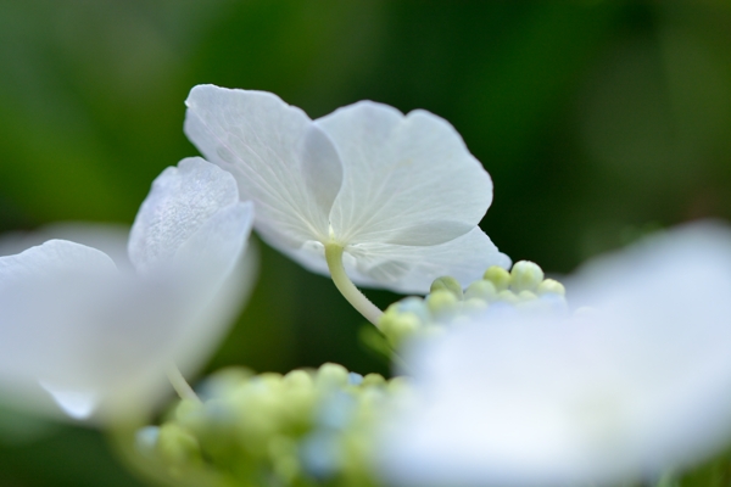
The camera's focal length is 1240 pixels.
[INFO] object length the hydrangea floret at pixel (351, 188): 35 mm.
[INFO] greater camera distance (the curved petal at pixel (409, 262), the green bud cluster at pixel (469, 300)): The curved petal.
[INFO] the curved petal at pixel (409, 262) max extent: 24 mm.
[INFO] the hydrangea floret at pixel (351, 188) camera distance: 122 mm.
